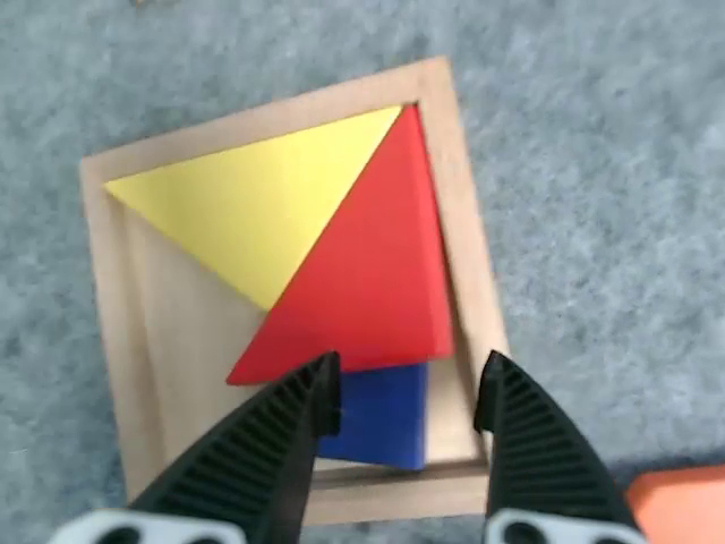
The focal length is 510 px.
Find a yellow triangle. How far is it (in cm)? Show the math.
Pixel: (247, 209)
Endpoints: (252, 144), (288, 281)
Size in the image = √((288 - 252)² + (281 - 144)²) = 142 px
True size ≈ 4.3 cm
Depth = focal length · true size / size in the image = 510 · 4.3 / 142 = 15.4 cm
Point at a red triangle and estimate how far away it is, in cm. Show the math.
Pixel: (366, 297)
Endpoints: (317, 242), (450, 329)
Size in the image = √((450 - 317)² + (329 - 242)²) = 159 px
True size ≈ 4.4 cm
Depth = focal length · true size / size in the image = 510 · 4.4 / 159 = 14.1 cm
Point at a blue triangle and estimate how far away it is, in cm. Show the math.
Pixel: (383, 401)
Endpoints: (371, 462), (374, 371)
Size in the image = √((374 - 371)² + (462 - 371)²) = 91 px
True size ≈ 2.5 cm
Depth = focal length · true size / size in the image = 510 · 2.5 / 91 = 14.0 cm
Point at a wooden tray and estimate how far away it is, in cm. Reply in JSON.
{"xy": [177, 328], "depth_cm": 16.3}
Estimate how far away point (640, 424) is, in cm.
13.3
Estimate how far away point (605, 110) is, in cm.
13.7
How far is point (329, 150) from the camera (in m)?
0.147
